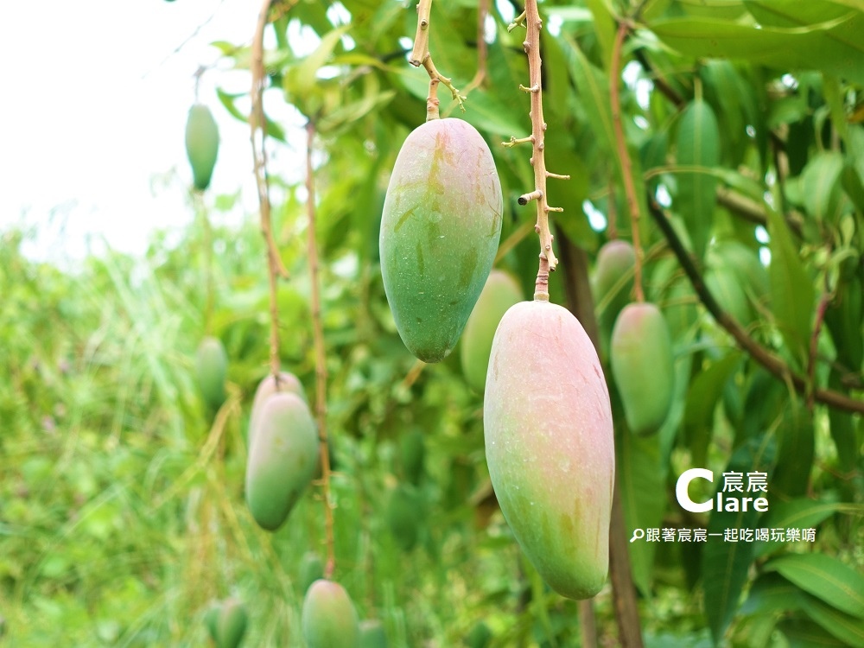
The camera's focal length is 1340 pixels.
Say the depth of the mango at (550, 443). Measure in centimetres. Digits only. 68.4
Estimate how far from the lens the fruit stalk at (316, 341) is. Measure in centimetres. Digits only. 103.2
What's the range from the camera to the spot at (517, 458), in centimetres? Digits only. 68.5
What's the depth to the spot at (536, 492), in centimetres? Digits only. 68.1
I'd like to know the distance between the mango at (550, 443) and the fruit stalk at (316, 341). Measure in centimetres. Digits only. 38.2
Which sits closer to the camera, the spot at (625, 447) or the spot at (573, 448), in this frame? spot at (573, 448)
